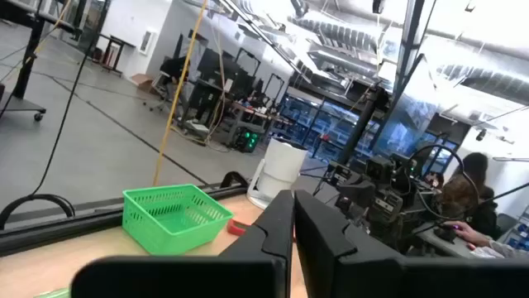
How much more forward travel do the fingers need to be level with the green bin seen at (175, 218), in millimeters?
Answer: 308
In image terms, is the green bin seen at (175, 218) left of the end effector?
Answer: yes
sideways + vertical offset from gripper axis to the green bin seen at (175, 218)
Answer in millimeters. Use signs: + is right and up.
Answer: (-173, -219)
